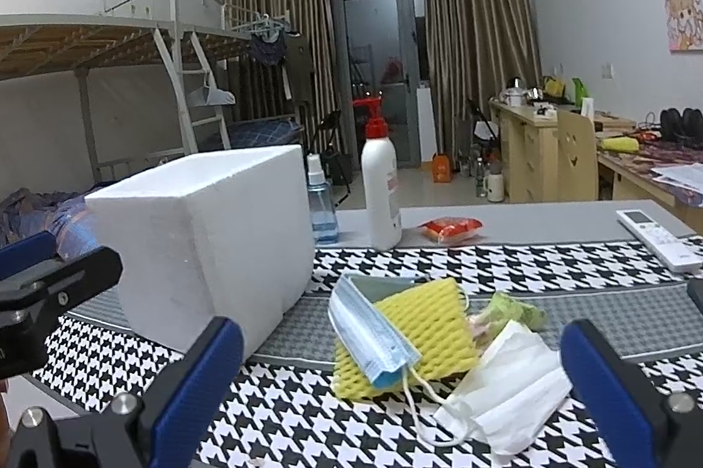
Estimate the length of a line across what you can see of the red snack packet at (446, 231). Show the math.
True span ≈ 7.8 cm
Edges: (421, 231), (477, 231)
Span in pixels = 477 - 421 = 56 px
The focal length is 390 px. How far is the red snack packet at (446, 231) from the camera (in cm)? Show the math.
Distance = focal length · true span / span in pixels = 390 · 7.8 / 56 = 54.3 cm
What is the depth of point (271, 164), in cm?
34.5
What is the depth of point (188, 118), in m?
1.780
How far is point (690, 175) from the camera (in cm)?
73.2
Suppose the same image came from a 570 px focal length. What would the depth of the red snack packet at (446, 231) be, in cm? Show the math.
Distance = focal length · true span / span in pixels = 570 · 7.8 / 56 = 79.4 cm
